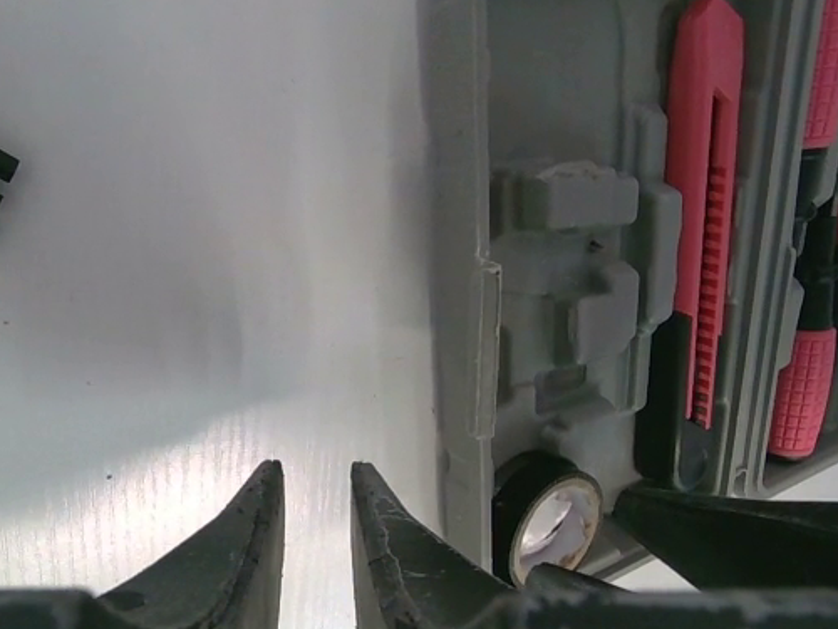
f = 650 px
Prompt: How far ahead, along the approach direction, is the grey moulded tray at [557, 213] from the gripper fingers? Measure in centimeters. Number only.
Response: 6.5

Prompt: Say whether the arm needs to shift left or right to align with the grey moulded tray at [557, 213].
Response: right

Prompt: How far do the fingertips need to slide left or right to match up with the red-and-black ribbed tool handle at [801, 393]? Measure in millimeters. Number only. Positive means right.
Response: 191

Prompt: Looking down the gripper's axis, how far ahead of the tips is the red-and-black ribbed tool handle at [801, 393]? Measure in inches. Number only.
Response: 3.2

